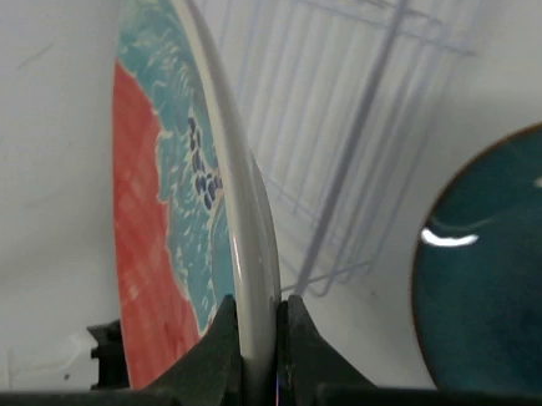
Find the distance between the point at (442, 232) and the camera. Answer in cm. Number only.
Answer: 32.0
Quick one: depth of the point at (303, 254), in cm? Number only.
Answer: 51.4
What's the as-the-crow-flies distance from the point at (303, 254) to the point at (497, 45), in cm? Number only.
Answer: 26.6
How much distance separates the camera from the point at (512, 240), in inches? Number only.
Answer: 11.5
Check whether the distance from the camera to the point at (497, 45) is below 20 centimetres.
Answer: No
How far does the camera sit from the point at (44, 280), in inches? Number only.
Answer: 36.3
